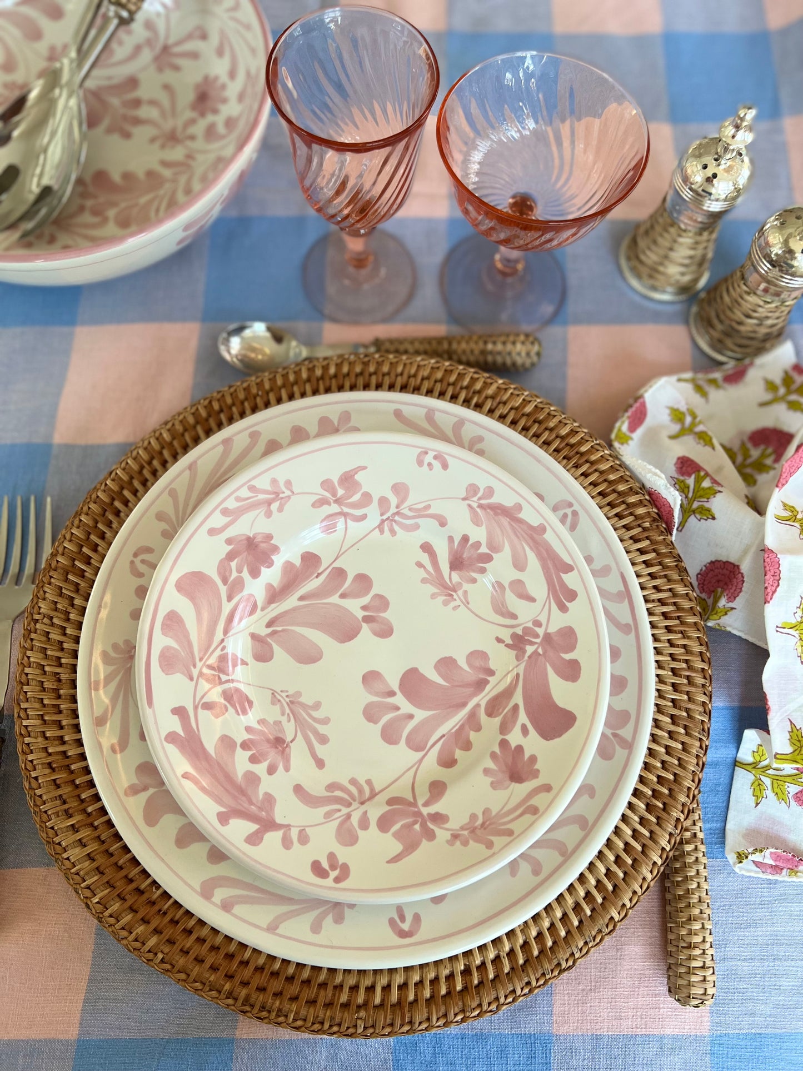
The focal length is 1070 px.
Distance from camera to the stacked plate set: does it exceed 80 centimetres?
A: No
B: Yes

A

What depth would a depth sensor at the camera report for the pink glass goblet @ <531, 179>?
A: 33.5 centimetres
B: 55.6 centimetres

B

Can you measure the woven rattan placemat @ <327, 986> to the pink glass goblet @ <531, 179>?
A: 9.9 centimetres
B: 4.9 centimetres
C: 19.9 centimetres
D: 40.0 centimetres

D

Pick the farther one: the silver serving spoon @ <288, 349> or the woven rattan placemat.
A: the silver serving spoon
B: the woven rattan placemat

A

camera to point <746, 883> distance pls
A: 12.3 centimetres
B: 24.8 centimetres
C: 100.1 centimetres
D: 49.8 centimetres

D

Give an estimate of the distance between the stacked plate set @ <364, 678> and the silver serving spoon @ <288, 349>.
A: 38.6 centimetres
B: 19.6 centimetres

B

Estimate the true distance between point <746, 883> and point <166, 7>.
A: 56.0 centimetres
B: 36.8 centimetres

A

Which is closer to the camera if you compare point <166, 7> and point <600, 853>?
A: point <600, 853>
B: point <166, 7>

A

